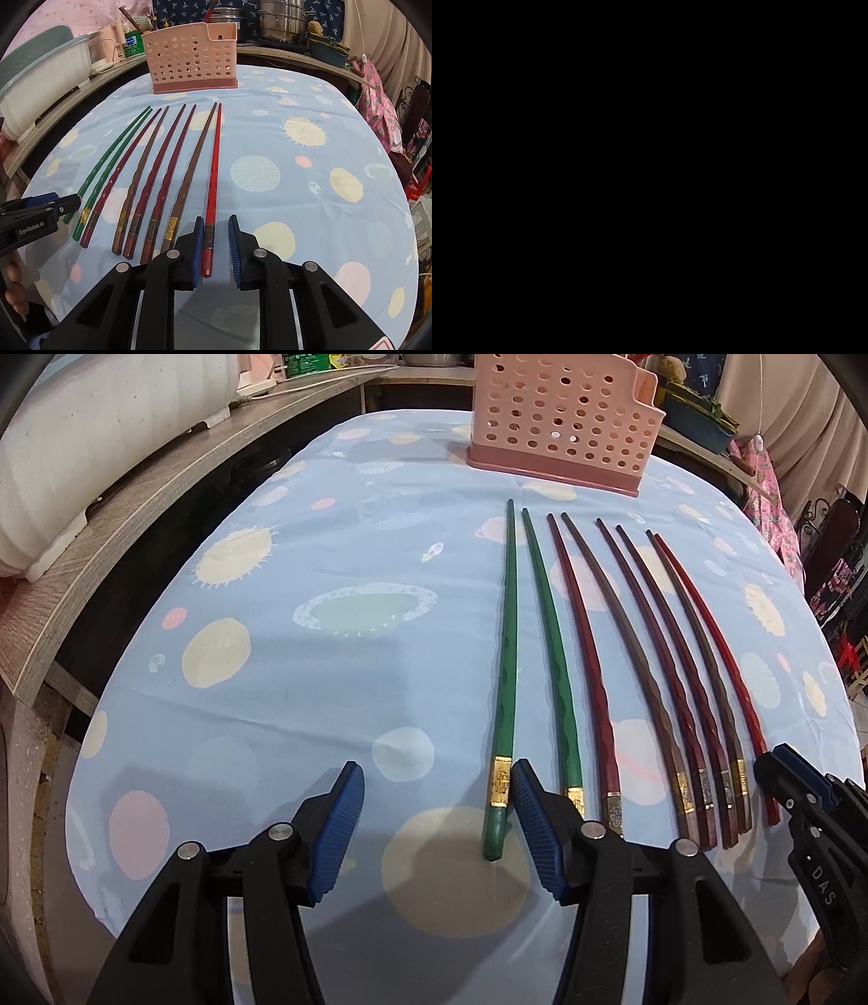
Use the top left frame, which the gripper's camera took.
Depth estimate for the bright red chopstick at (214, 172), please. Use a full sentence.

The camera sees the bright red chopstick at (214, 172) at a depth of 0.162m.

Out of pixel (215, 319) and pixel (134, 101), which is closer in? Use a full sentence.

Looking at pixel (215, 319) and pixel (134, 101), what sits nearer the lens is pixel (215, 319).

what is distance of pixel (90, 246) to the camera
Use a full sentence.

Pixel (90, 246) is at a depth of 0.118m.

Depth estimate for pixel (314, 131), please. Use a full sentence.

In camera coordinates, pixel (314, 131) has a depth of 0.200m.

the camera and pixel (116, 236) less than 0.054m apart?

No.

